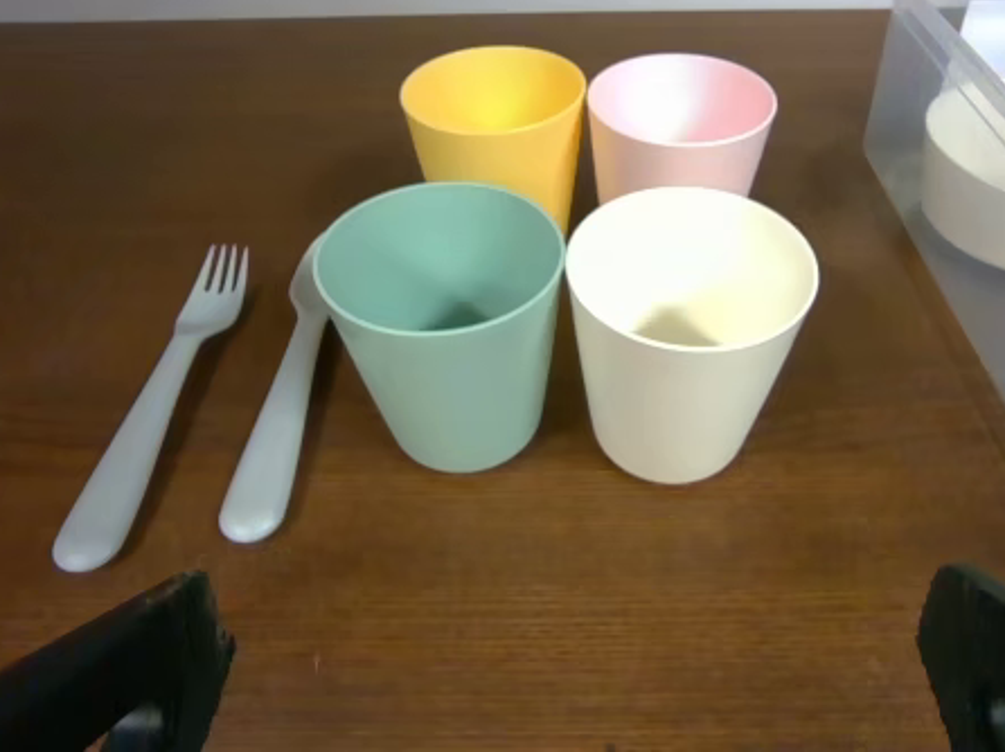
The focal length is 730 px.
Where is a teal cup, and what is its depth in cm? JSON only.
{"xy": [440, 255], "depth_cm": 27.0}
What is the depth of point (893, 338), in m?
0.320
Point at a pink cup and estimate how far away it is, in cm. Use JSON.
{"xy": [681, 106], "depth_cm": 33.1}
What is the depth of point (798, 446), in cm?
27.9
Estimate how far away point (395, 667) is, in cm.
22.3
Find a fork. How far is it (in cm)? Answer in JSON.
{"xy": [107, 507], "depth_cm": 25.3}
